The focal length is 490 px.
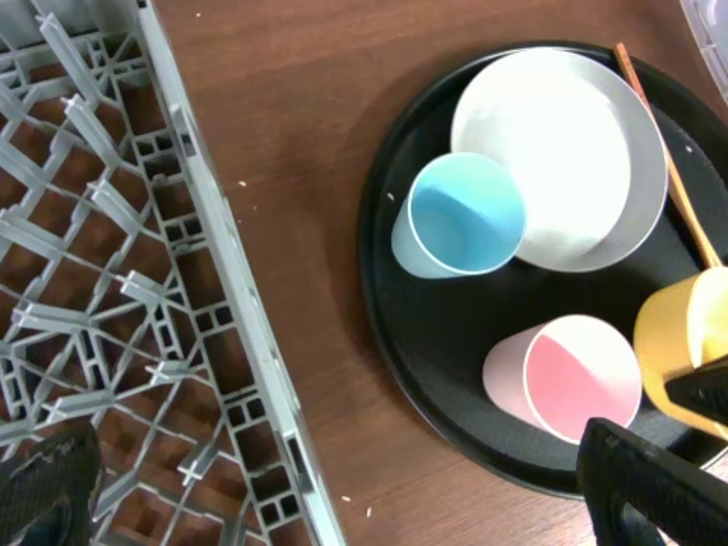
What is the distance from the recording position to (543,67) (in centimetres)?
41.8

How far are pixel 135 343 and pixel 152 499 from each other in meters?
0.103

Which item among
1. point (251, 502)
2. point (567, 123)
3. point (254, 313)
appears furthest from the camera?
point (567, 123)

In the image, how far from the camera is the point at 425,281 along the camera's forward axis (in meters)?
0.381

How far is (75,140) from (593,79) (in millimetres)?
417

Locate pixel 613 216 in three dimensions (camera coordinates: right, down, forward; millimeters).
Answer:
(208, -48, 419)

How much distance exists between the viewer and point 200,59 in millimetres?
386

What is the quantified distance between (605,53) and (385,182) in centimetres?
22.4

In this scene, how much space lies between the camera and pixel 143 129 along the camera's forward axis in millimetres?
359

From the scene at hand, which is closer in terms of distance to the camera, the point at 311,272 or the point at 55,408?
the point at 55,408

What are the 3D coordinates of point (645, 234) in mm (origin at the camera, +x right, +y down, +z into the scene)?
(224, -31, 401)

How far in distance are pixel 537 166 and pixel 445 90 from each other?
9.9 cm

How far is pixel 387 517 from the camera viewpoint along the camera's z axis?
349mm

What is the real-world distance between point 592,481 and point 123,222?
11.93 inches

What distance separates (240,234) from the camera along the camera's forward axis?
0.366m

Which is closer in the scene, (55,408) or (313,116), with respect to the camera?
(55,408)

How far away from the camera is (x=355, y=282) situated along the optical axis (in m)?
0.375

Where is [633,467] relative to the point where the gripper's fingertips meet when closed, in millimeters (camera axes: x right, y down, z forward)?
(48, -3, -15)

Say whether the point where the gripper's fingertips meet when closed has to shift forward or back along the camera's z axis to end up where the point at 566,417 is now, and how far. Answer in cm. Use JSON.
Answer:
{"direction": "forward", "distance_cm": 21.1}

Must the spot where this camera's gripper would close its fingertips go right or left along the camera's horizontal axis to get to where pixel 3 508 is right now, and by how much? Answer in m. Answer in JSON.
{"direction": "left", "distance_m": 0.046}

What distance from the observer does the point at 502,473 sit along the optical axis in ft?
1.139

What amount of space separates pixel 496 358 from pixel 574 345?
0.175ft

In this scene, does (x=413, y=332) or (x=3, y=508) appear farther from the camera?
(x=413, y=332)

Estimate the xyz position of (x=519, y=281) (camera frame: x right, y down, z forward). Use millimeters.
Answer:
(123, 7, 396)

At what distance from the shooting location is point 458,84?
1.340ft

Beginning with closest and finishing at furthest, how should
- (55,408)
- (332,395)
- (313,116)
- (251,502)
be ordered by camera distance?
(55,408)
(251,502)
(332,395)
(313,116)

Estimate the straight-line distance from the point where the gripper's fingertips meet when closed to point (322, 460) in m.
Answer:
0.272
